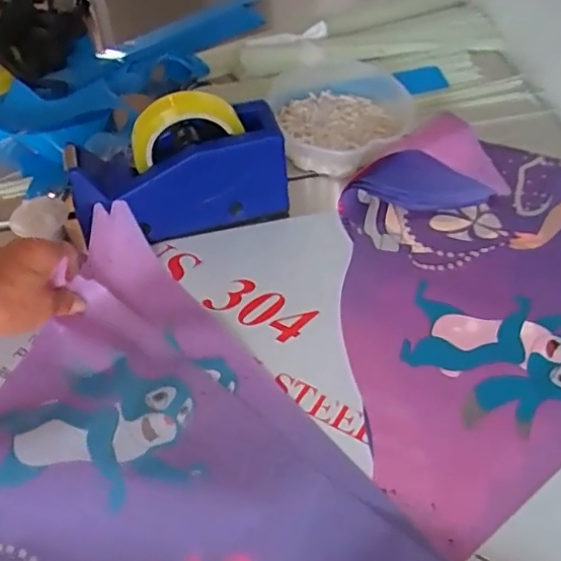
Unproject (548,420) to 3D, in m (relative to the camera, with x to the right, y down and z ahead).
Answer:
(0.206, 0.108, 0.453)

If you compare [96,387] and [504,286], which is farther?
[504,286]

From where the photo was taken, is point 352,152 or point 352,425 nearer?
point 352,425

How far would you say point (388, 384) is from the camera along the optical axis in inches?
18.84

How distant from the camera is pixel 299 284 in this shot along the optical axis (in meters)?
0.544

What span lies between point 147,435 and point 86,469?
0.157ft

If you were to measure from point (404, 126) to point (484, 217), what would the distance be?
0.158 metres

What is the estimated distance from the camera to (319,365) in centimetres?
48.7

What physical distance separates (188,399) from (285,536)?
0.128 metres

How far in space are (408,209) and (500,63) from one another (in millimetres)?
310

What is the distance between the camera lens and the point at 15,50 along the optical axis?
76.2 cm

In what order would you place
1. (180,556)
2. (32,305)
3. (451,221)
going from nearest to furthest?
(180,556) < (32,305) < (451,221)

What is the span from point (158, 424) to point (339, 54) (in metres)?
0.543

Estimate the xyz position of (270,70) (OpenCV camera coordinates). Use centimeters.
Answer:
(-1.2, -26.9, 75.7)

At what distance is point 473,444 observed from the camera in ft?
1.465

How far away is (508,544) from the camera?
0.396 m

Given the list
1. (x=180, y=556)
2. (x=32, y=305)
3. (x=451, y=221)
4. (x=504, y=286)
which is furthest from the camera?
(x=451, y=221)

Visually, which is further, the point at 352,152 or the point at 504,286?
the point at 352,152

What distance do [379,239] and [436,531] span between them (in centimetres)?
27.5

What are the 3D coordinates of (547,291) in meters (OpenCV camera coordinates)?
(0.236, 0.009, 0.522)

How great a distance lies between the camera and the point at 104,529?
0.406m

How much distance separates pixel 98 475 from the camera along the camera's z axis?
0.424m

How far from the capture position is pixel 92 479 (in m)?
0.423
